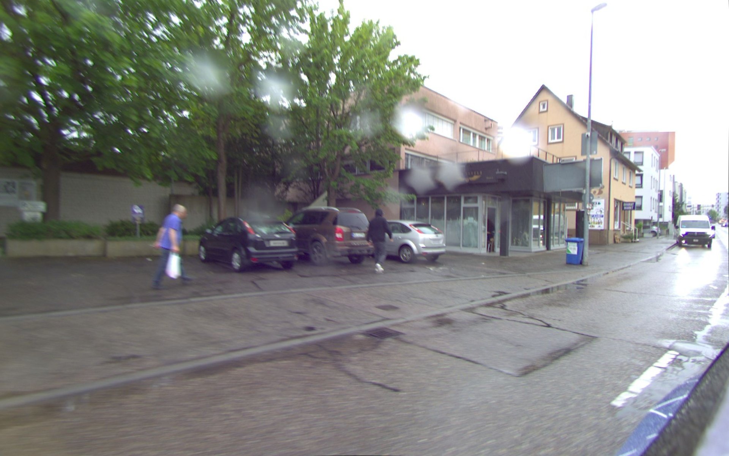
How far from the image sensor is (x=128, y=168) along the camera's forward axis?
11.9 meters

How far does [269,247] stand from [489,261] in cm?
867

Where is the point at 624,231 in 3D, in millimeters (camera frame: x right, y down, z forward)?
(22726, 625, 32284)

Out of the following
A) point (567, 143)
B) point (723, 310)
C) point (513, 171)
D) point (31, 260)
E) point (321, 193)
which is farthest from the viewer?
point (567, 143)

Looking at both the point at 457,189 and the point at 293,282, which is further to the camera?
the point at 457,189

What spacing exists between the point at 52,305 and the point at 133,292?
136 centimetres

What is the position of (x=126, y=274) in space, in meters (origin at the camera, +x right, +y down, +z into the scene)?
(-5.74, 1.20, 9.26)

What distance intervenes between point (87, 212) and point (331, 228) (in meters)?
12.4

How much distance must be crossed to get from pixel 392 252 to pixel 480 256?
4.87 m

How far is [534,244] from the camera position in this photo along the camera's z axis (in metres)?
20.4

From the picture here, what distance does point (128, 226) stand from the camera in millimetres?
15319

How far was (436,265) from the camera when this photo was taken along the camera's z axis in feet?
42.4

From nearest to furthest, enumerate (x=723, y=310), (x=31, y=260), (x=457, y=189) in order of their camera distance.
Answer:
(x=723, y=310)
(x=31, y=260)
(x=457, y=189)

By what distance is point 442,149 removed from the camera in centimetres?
2480

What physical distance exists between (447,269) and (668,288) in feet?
18.5

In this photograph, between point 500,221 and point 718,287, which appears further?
point 500,221

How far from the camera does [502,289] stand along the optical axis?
9.23 meters

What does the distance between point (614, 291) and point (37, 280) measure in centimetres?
1317

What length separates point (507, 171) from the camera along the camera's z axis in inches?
675

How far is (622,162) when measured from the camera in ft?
103

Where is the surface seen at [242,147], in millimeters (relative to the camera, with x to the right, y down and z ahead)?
(-6180, -3848, 19844)

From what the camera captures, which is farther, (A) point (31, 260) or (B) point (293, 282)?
(A) point (31, 260)

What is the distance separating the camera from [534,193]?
20276 mm
